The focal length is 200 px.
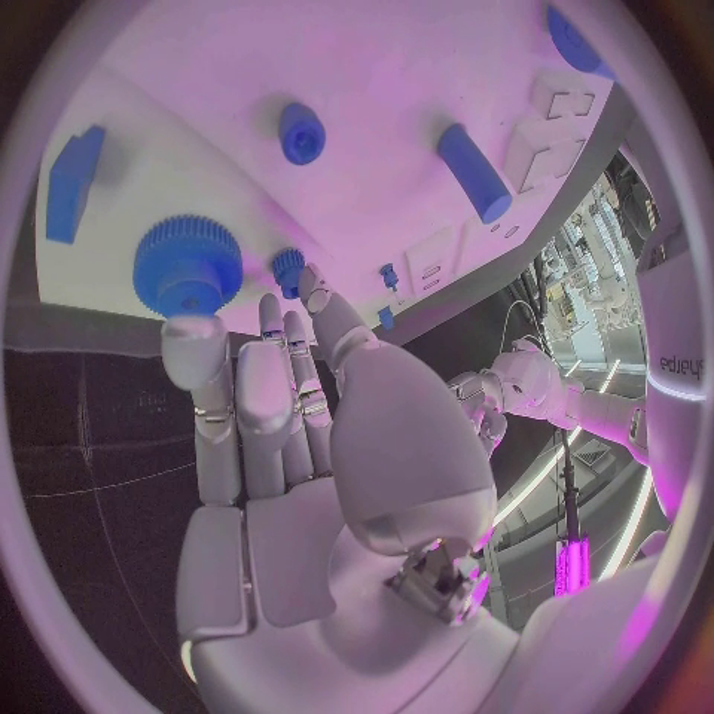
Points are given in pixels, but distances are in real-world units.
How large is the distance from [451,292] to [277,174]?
376mm

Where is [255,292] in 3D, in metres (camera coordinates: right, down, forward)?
(-0.072, -0.038, 0.136)

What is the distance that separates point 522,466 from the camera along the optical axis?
100.8 cm

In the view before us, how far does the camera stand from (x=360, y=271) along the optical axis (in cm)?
17.3

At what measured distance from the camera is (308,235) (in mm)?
112

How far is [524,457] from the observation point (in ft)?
3.31

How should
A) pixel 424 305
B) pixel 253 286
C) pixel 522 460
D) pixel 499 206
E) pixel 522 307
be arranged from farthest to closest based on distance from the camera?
pixel 522 460 → pixel 522 307 → pixel 424 305 → pixel 253 286 → pixel 499 206

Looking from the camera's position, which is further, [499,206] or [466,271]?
[466,271]

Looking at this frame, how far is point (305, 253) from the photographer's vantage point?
0.410 ft

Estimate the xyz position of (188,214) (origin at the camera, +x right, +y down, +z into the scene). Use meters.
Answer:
(-0.073, -0.051, 0.063)

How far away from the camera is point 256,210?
0.266 feet

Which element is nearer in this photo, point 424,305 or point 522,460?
point 424,305

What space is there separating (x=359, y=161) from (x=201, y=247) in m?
0.07

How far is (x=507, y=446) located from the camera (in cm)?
101.2

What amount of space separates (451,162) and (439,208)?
0.233ft

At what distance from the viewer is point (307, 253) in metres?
0.13

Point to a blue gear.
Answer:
[189, 267]

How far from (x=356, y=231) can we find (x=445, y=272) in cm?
16.9
